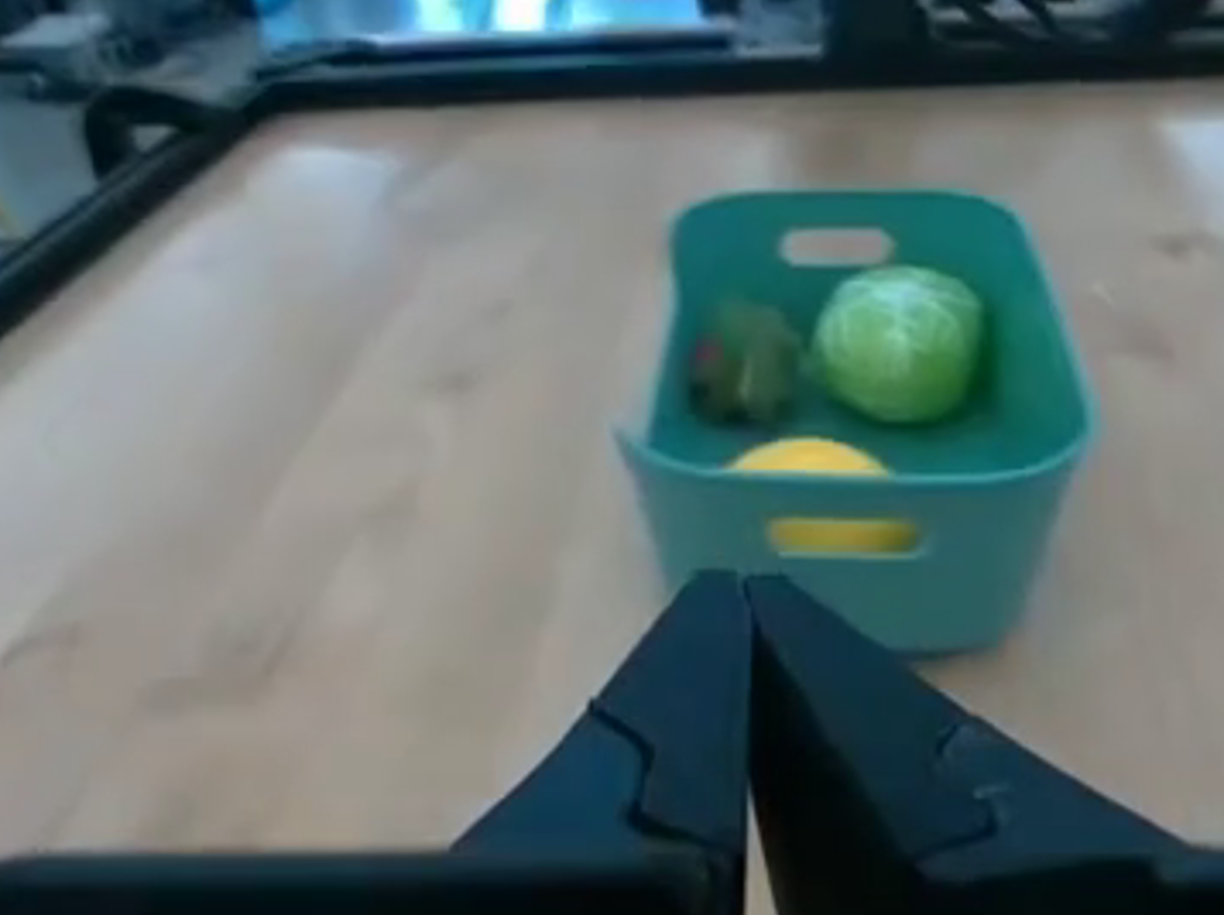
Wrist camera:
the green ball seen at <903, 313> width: 0.046 m
